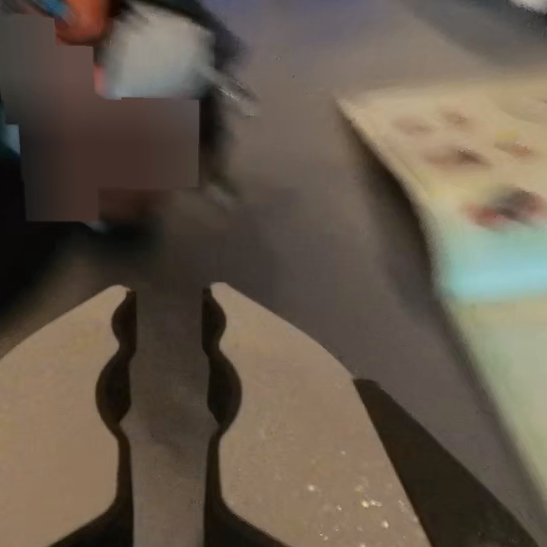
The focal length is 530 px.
A string stretched from pixel x=31, y=470 to pixel x=139, y=299 would measure 208 millimeters.
In this image, the depth of pixel x=118, y=255 is roughly 294 millimeters.
As far as I can tell, pixel x=315, y=269 is 292 millimeters from the camera.
As far as I can tell, pixel x=31, y=470 is 69 millimeters from the camera.
The distance between the camera and pixel x=139, y=299 comes out to 272 millimeters.
As the crow flies, pixel x=538, y=203 to pixel x=315, y=269 is 109 millimeters.
Taking depth into account, pixel x=325, y=265 and pixel x=299, y=513 are 228 millimeters apart.
